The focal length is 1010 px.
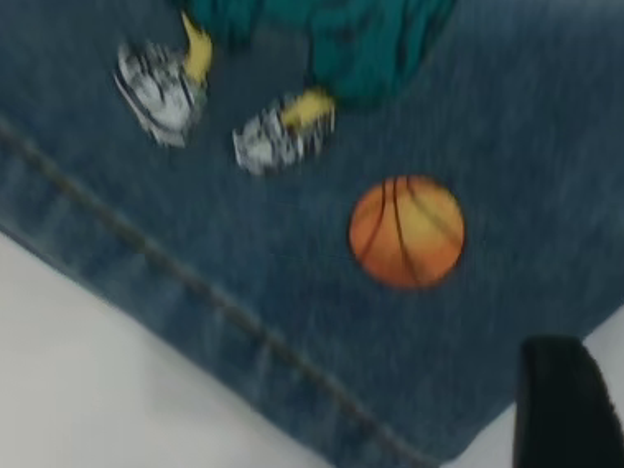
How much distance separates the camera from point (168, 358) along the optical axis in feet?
0.832

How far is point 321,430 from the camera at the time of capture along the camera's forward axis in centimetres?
25.3

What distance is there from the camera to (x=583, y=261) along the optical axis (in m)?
0.246

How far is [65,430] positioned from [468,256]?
0.354ft

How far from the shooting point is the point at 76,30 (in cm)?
23.7

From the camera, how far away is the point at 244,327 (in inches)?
9.82

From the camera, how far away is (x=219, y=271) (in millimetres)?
247

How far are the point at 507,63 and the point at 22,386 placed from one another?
14.2cm

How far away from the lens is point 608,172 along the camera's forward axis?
0.791 ft

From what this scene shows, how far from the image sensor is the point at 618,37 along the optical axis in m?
0.236

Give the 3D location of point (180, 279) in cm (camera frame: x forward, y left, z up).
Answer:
(24.8, 3.2, -1.1)

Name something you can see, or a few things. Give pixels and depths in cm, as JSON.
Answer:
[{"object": "orange ball", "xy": [405, 233], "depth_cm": 24.5}]

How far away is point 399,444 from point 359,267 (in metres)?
0.045

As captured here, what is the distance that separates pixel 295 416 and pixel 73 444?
0.180ft

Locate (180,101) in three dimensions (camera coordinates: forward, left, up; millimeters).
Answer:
(239, 31, 31)
